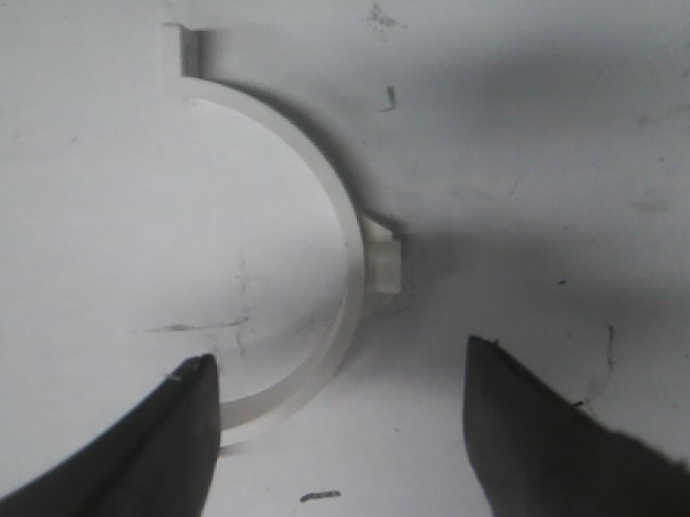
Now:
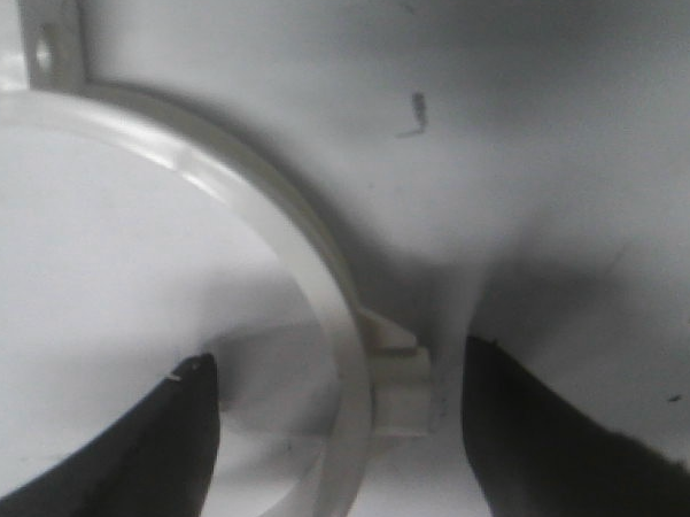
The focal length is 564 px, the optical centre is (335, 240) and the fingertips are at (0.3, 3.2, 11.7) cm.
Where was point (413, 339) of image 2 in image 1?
[391, 234]
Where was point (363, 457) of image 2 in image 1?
[360, 307]
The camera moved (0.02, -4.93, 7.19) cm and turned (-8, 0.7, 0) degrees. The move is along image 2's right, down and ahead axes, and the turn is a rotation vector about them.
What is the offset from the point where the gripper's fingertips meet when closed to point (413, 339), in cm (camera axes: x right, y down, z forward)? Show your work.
Same point in image 1: (391, 234)
Lens distortion: small
Corrected for the turn = (391, 234) rotated by (8, -0.7, 0) degrees = (385, 155)
Parallax in y = 155 - 339 = -184 px
Pixels from centre = 155 - 240 = -85 px
Depth = (focal length × move down - pixels from centre × move ahead) / parallax = (564 × (-4.93) - (-85) × 7.19) / (-184) = (-2780.52 - (-611.15)) / (-184) = -2169.37 / (-184) = 11.8 cm
Right of the camera = (x - centre x) × depth / focal length = (413 - 335) × 11.8 / 564 = 1.6 cm
Down from the camera = (y - centre y) × depth / focal length = (339 - 240) × 11.8 / 564 = 2.1 cm
From the fingertips = (right, down, depth) - fingertips = (1.6, 2.1, 11.8) - (0.3, 3.2, 11.7) = (1.3, -1.1, 0.1) cm
Between the fingers? maybe
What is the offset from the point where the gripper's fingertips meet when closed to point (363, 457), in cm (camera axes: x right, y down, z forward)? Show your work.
Same point in image 1: (360, 307)
Lens distortion: small
Corrected for the turn = (360, 307) rotated by (8, -0.7, 0) degrees = (353, 228)
Parallax in y = 228 - 457 = -229 px
Pixels from centre = 228 - 240 = -12 px
Depth = (focal length × move down - pixels from centre × move ahead) / parallax = (564 × (-4.93) - (-12) × 7.19) / (-229) = (-2780.52 - (-86.28)) / (-229) = -2694.24 / (-229) = 11.8 cm
Right of the camera = (x - centre x) × depth / focal length = (363 - 335) × 11.8 / 564 = 0.6 cm
Down from the camera = (y - centre y) × depth / focal length = (457 - 240) × 11.8 / 564 = 4.5 cm
From the fingertips = (right, down, depth) - fingertips = (0.6, 4.5, 11.8) - (0.3, 3.2, 11.7) = (0.3, 1.3, 0.1) cm
Between the fingers? maybe
